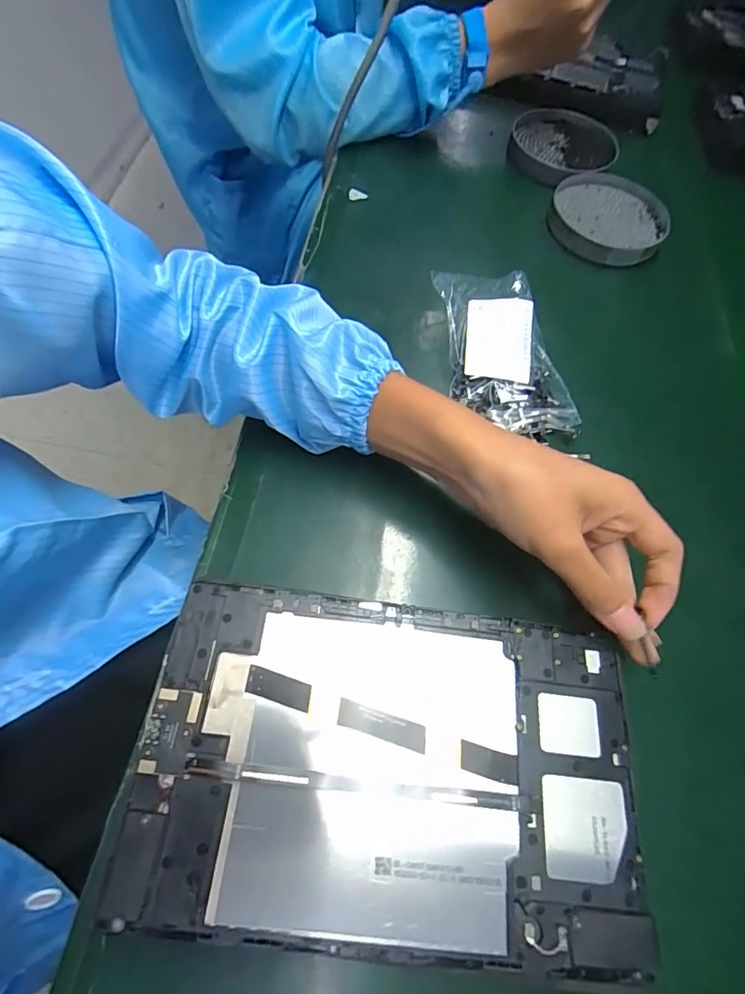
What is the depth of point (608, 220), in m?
0.466
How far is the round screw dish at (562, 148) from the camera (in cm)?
51.6
